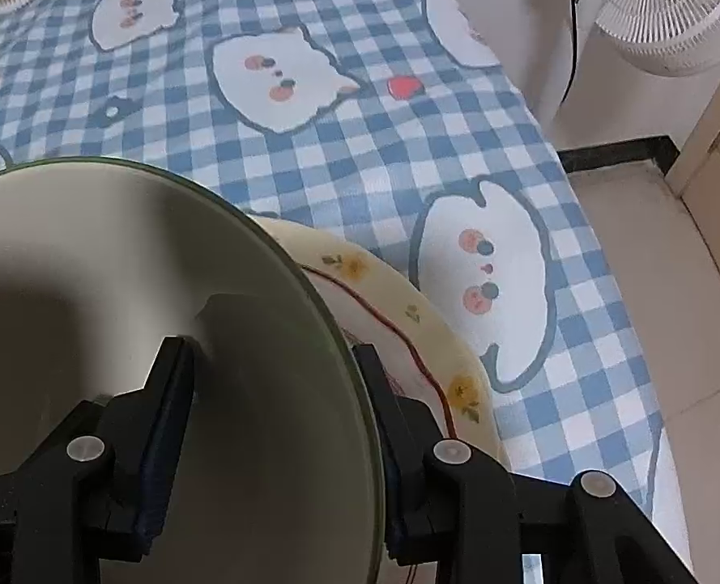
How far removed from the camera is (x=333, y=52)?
0.305 m

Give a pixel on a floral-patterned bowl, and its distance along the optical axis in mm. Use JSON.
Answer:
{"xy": [440, 346], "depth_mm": 172}

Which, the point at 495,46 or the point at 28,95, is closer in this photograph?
the point at 28,95

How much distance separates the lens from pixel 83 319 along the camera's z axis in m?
0.117

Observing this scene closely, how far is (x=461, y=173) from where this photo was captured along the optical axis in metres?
0.261

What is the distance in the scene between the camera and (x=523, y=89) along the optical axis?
0.848 m

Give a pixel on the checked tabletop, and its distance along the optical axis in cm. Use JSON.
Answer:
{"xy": [270, 14], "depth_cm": 32.2}

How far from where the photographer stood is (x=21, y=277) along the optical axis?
105 mm

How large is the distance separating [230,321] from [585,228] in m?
0.210

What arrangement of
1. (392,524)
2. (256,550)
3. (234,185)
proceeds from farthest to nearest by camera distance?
(234,185) > (256,550) > (392,524)

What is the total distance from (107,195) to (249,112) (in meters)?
0.200

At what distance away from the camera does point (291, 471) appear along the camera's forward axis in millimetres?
97

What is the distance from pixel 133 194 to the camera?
9.7cm

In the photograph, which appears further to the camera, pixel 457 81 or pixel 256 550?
pixel 457 81

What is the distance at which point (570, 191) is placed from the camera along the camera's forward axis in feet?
0.846

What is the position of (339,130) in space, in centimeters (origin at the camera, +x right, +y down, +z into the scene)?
(-1.0, -9.1, 27.3)

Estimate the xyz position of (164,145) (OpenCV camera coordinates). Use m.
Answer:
(-0.113, -0.086, 0.267)

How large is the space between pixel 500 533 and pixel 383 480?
20mm

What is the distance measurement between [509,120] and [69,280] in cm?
25.6
